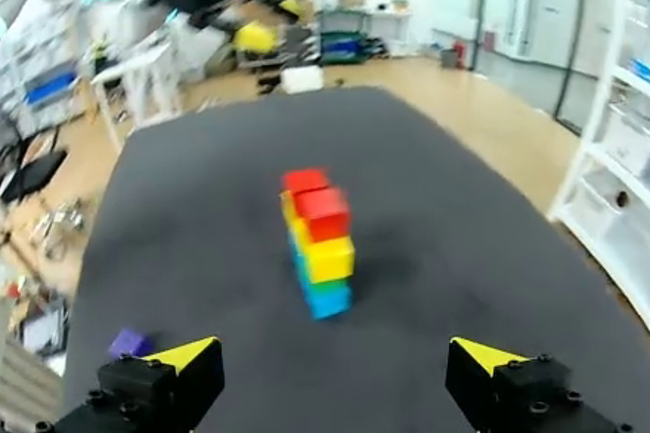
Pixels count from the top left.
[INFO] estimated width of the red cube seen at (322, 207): 1.3 inches
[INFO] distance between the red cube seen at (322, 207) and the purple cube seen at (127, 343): 8.7 inches
